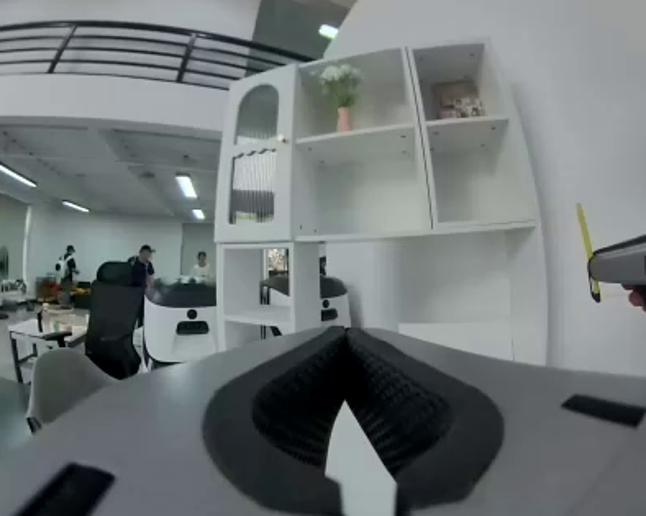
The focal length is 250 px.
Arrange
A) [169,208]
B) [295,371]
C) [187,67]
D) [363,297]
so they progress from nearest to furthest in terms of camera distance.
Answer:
1. [295,371]
2. [363,297]
3. [187,67]
4. [169,208]

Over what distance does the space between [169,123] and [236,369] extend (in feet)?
8.19

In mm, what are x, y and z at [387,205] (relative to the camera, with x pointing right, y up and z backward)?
(238, 189, -875)

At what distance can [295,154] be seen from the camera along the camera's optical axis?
2.478 ft

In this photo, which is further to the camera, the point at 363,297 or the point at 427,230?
the point at 363,297

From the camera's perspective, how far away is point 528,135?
64.4cm

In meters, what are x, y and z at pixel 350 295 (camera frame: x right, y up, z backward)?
(0.203, -0.290, -1.904)

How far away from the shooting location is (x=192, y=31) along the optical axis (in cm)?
188.6

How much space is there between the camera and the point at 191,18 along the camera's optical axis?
1887 millimetres

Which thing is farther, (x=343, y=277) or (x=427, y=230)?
(x=343, y=277)

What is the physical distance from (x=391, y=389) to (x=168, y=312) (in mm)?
1401

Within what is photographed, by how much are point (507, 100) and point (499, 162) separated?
215 mm

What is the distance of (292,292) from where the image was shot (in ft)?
2.43

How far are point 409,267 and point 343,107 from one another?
90.2 cm

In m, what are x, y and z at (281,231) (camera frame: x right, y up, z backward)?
(-0.126, 0.077, -0.740)

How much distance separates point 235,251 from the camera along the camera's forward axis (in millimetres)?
878

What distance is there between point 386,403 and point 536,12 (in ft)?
4.33

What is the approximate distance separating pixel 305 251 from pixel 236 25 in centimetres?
327.0

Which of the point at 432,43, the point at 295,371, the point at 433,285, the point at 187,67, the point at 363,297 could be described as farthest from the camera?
the point at 187,67

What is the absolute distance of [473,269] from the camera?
94.3 centimetres

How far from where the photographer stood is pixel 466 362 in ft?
0.26

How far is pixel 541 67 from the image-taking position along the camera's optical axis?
531 millimetres

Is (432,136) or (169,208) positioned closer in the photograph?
(432,136)
